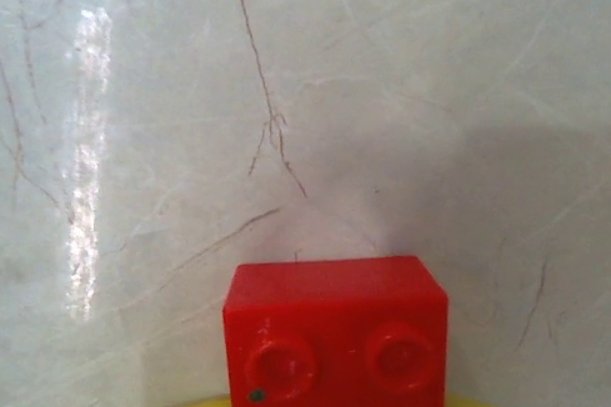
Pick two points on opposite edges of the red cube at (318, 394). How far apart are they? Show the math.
Physical size: about 3.1 cm
Edges: (231, 394), (442, 394)
Size in pixels = 442 - 231 = 211 px
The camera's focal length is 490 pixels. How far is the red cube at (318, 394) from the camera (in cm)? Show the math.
Distance = focal length * physical size / size in pixels = 490 * 3.1 / 211 = 7.2 cm
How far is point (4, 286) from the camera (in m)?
0.082
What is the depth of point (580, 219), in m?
0.087
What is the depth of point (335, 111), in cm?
7.9
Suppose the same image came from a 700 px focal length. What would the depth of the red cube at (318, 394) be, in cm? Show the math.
Distance = focal length * physical size / size in pixels = 700 * 3.1 / 211 = 10.3 cm
